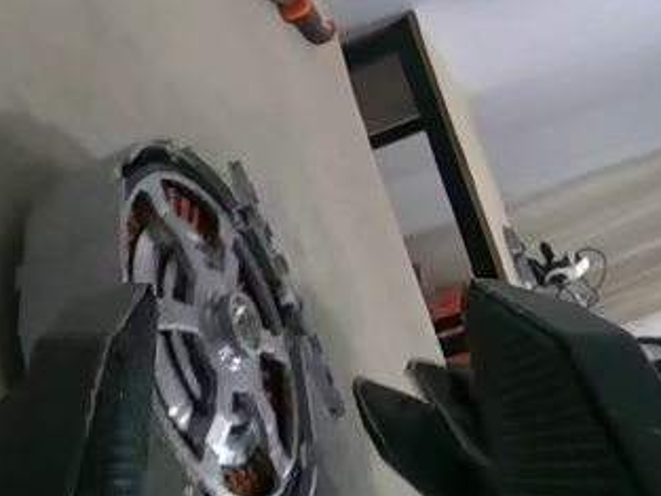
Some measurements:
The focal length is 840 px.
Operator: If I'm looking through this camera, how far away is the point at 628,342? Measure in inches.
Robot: Close to 3 inches.
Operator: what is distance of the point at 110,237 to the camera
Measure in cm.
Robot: Around 15 centimeters.
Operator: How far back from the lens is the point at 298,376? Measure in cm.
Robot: About 21 centimeters.
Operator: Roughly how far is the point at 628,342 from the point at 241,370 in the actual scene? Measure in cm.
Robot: It comes to 11 centimeters.
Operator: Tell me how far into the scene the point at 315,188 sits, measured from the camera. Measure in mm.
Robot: That's 441 millimeters.
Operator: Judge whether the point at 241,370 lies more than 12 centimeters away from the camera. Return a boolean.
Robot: True
